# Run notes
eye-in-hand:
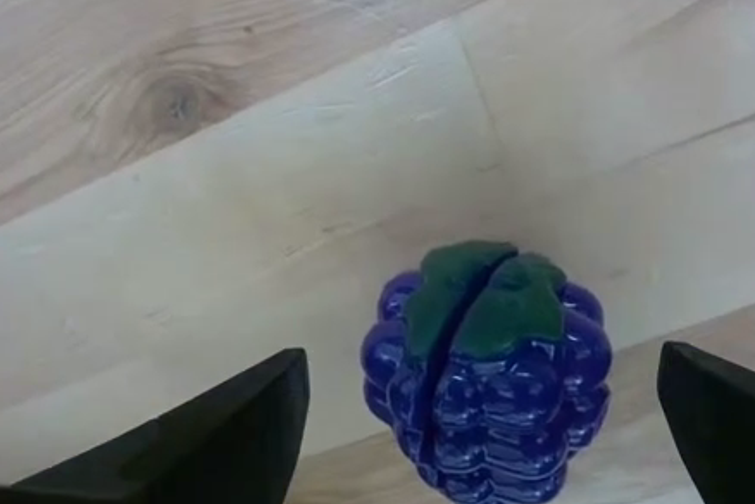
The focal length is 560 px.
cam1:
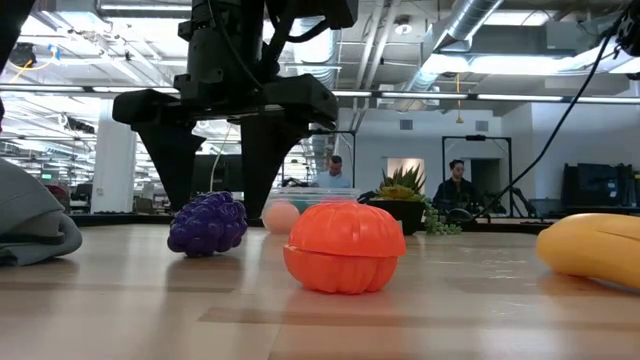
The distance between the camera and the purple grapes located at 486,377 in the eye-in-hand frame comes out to 9.6 centimeters.
